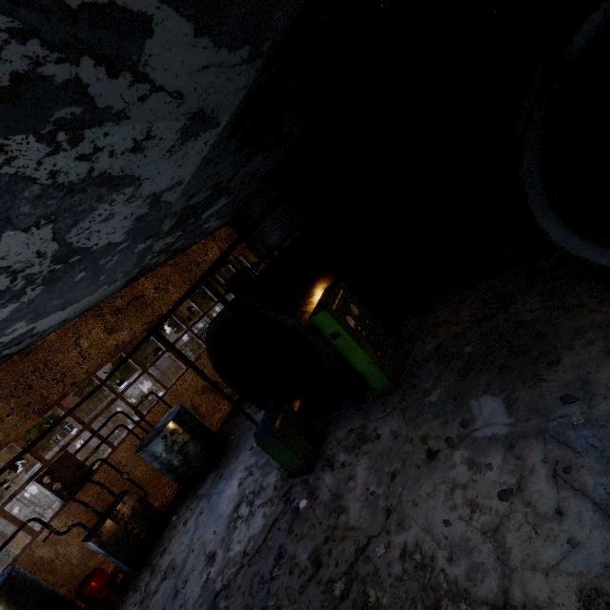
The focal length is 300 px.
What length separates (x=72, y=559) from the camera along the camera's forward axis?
841 centimetres

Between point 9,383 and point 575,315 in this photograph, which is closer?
point 575,315

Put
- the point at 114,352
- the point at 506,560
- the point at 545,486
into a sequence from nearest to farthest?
the point at 506,560
the point at 545,486
the point at 114,352

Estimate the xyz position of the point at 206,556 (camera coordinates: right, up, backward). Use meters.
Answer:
(-2.23, -5.68, -6.89)

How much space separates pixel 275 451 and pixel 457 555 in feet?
12.8

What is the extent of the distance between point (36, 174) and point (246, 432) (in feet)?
29.7

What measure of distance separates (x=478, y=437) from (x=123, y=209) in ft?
27.1

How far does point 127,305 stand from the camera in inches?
500

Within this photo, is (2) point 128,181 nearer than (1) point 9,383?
Yes

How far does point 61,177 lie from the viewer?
4.62 meters

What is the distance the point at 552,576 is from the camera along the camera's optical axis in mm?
2916

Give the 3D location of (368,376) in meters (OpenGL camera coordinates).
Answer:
(1.38, -1.55, -6.64)

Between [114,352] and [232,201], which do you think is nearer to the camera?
[114,352]

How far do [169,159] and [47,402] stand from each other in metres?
8.56

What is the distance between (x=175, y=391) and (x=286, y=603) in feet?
30.6

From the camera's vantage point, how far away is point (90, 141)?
14.6 ft

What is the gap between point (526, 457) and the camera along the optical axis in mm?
3852

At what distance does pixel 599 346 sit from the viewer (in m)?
4.27

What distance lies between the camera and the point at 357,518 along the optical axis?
4.89m

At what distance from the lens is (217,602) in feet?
18.4

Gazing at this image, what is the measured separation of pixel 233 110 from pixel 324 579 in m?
9.15

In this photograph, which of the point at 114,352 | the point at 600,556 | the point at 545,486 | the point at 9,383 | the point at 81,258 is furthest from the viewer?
the point at 114,352

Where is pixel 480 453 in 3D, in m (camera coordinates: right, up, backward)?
(2.48, -2.09, -4.29)
